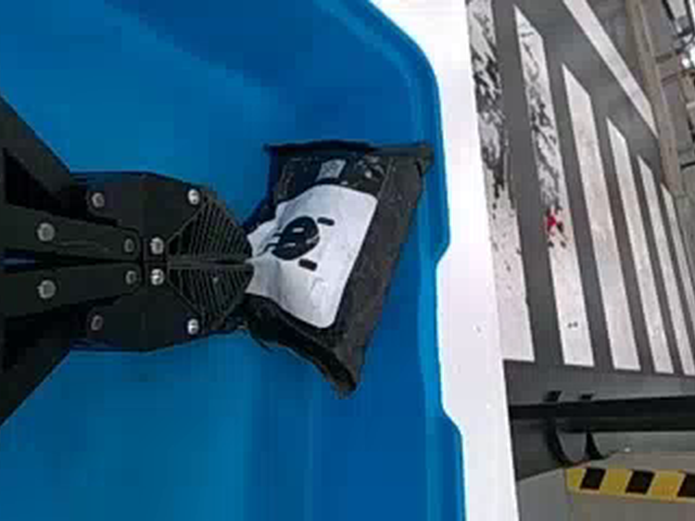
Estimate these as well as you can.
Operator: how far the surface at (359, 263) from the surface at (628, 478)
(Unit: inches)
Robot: 85.1 inches
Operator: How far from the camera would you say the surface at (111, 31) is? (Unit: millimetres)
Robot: 218 millimetres
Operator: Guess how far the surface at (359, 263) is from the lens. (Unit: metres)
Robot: 0.190 metres
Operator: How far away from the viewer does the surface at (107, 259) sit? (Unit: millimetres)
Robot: 131 millimetres
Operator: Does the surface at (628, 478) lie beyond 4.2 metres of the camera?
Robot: No
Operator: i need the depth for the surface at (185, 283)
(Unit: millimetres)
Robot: 155 millimetres
